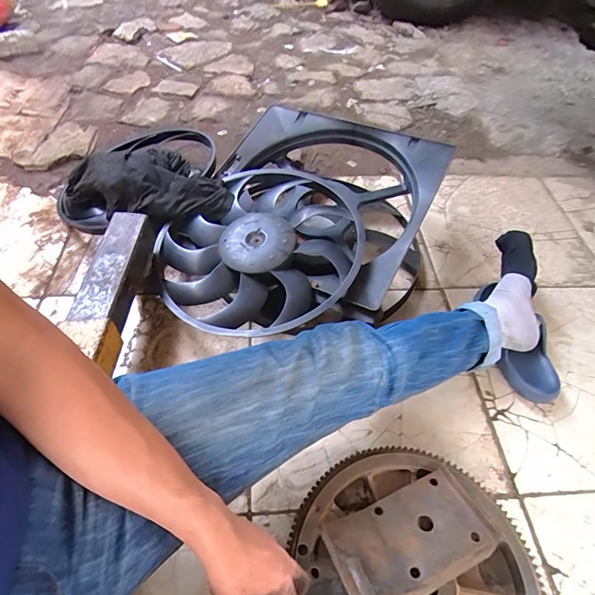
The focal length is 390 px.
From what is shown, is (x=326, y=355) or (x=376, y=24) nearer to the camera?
(x=326, y=355)

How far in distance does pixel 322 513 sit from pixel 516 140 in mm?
1146

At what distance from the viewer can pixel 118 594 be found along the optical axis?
0.324 meters

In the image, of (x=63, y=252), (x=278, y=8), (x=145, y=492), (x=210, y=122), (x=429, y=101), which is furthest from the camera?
(x=278, y=8)

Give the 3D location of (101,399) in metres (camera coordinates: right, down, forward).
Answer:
(-0.159, 0.083, 0.317)

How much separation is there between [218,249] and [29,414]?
1.619 ft

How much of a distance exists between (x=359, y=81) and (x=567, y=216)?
0.808 meters

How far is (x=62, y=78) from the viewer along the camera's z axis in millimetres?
1226

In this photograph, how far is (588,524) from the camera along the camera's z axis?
57.1 centimetres

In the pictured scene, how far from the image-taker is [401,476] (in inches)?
22.30

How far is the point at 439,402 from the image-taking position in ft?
2.268

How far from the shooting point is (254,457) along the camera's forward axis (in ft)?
1.411

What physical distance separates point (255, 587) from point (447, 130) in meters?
1.340

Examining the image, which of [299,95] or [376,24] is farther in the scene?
[376,24]

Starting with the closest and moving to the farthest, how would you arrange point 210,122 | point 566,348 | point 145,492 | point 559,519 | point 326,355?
point 145,492, point 326,355, point 559,519, point 566,348, point 210,122

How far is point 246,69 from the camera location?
142.0 centimetres

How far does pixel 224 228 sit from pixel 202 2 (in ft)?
5.342

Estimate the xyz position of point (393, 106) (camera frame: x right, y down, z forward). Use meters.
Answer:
(0.306, -0.612, 1.254)

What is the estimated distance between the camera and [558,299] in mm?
837

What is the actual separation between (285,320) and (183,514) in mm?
360

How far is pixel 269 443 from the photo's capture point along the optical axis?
1.437 ft

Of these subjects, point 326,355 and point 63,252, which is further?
point 63,252

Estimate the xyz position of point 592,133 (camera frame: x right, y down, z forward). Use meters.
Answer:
(0.916, -0.507, 1.213)
